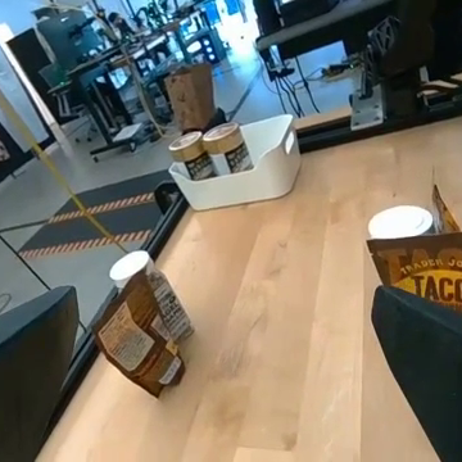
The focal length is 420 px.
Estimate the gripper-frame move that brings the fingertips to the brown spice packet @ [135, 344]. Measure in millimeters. 64 mm left, then 176 mm down, then 237 mm forward
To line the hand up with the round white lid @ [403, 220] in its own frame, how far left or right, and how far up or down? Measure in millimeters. 146 mm right, then 39 mm down
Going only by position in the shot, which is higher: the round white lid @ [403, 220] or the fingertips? the round white lid @ [403, 220]
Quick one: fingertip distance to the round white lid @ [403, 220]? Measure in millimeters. 249 mm
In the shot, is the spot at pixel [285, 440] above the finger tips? no
